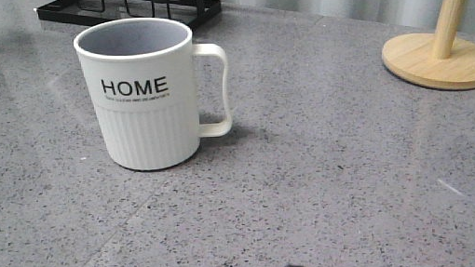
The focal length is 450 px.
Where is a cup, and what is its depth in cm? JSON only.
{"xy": [136, 60], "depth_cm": 29.6}
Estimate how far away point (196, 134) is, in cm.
36.9
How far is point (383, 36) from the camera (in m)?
0.600
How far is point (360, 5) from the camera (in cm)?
66.6
